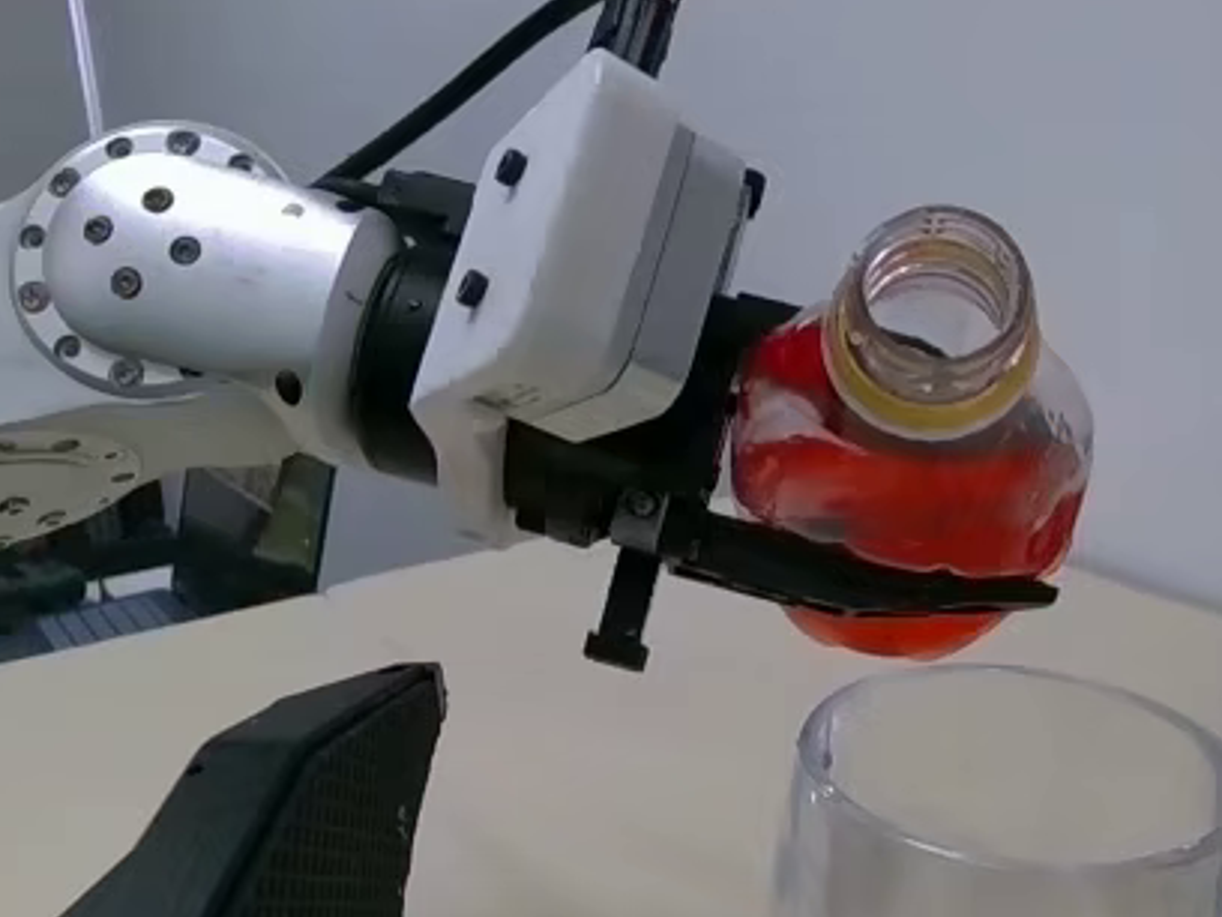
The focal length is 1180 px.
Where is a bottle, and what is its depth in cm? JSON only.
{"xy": [912, 430], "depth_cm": 18.7}
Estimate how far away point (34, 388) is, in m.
0.223
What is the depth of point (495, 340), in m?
0.174
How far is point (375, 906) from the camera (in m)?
0.084
